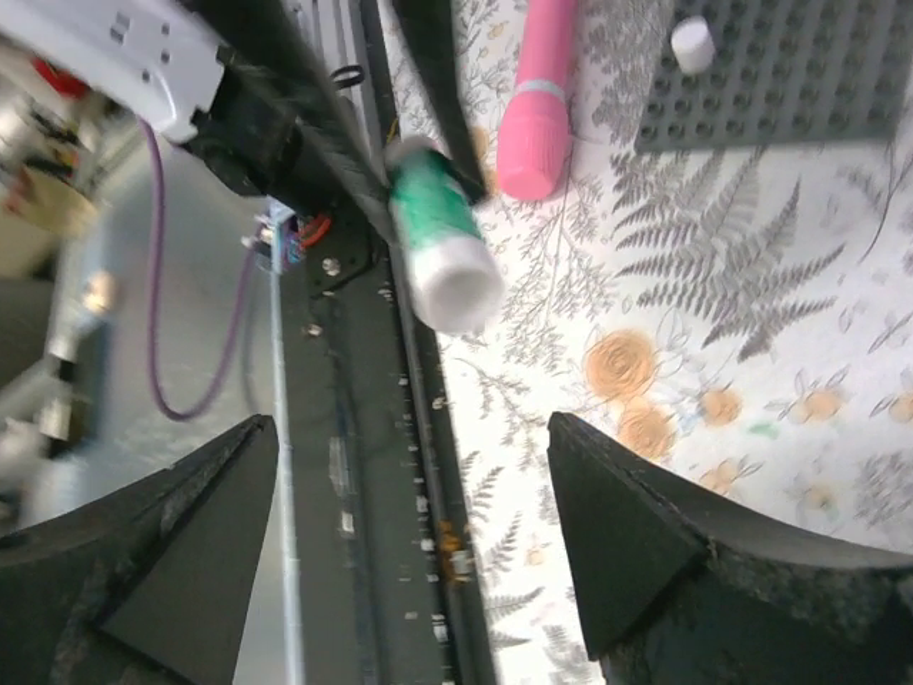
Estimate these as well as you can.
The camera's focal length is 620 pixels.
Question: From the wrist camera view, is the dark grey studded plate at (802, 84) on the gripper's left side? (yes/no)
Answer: no

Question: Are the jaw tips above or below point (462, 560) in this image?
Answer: above

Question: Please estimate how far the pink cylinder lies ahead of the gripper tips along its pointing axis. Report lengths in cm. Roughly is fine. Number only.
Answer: 27

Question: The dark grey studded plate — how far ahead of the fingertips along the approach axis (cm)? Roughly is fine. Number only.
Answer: 23

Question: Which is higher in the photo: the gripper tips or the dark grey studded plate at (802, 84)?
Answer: the dark grey studded plate at (802, 84)

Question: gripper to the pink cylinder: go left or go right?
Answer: right

